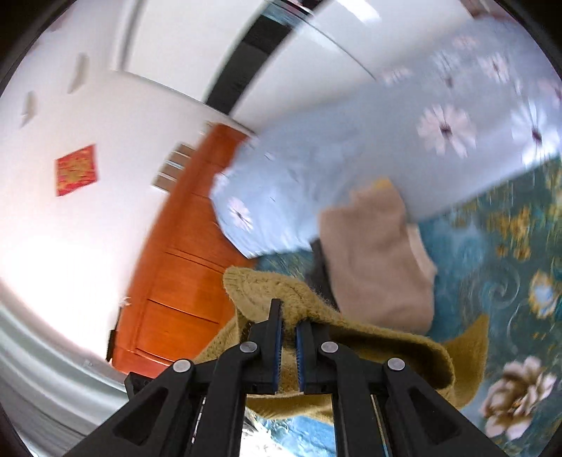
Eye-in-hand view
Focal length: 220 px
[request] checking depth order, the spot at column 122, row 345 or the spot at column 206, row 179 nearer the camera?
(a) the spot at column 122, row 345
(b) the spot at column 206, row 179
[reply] a
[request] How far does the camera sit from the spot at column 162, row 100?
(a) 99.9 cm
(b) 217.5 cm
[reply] a
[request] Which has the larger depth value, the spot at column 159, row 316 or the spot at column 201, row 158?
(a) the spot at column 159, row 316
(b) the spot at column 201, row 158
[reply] b
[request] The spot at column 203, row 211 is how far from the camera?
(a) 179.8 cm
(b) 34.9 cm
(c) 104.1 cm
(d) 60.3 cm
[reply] c
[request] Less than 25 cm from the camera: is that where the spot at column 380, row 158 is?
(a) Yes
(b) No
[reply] b
